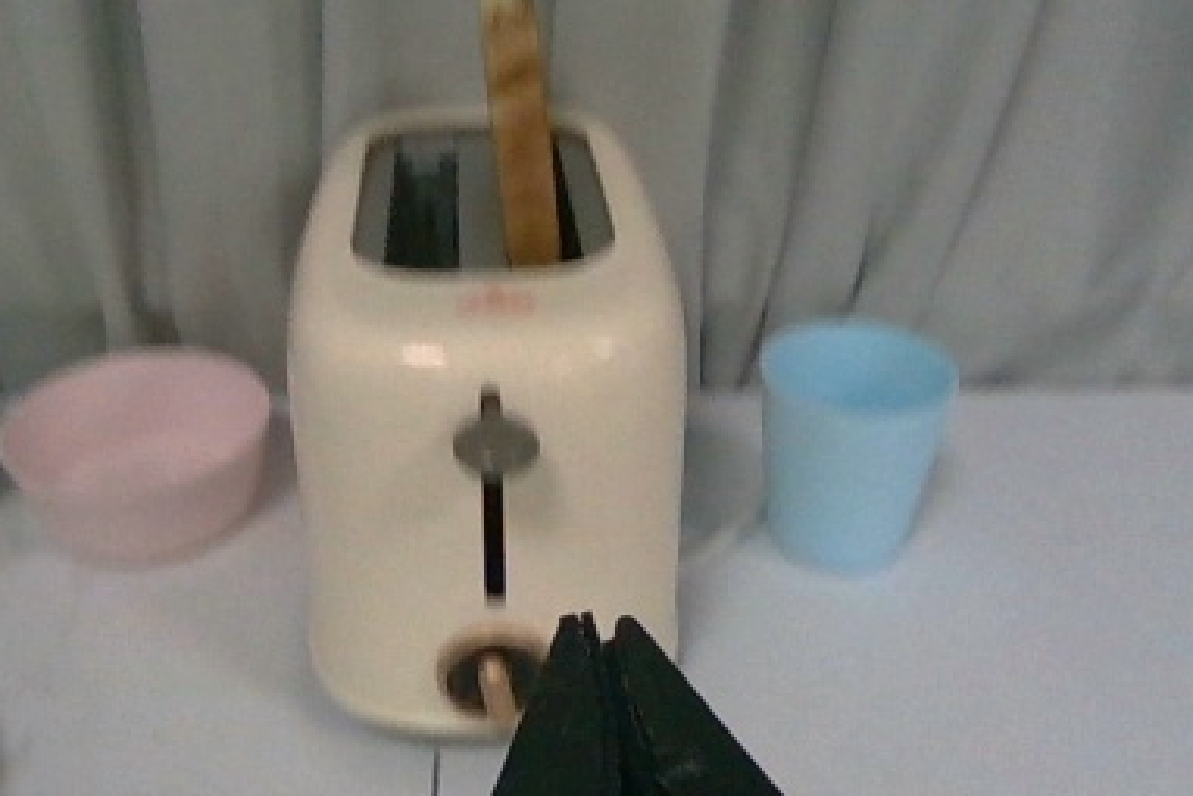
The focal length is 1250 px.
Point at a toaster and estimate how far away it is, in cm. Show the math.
Location: (485, 407)
Opposite edges: (295, 422), (682, 422)
Apparent size = 682 − 295 = 387 px
Physical size ≈ 11.9 cm
Distance = focal length × physical size ÷ apparent size = 1250 × 11.9 ÷ 387 = 38.4 cm
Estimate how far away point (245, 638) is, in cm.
48.3
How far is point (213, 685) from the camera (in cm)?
46.1
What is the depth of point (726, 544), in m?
0.525
